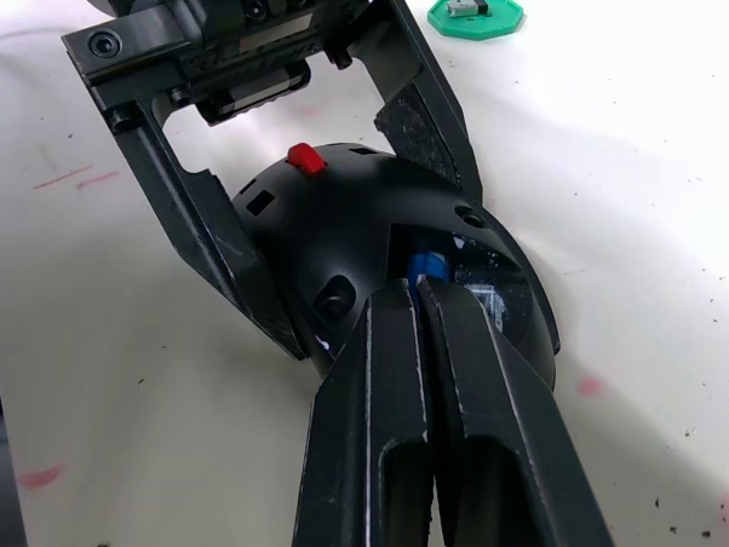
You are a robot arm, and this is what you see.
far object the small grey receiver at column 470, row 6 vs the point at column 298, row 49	the small grey receiver at column 470, row 6
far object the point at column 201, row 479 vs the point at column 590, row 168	the point at column 590, row 168
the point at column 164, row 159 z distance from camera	10.1 cm
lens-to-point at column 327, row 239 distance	10.6 cm
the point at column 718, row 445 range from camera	9.6 cm
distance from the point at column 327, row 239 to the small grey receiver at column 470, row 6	17.0 cm
